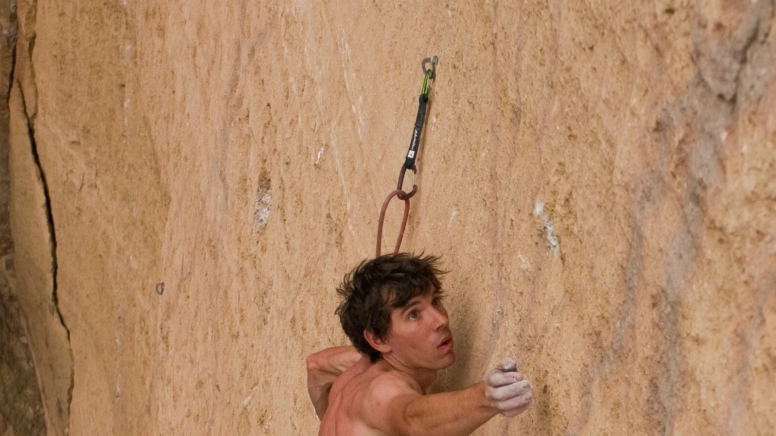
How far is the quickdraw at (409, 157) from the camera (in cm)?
650.3
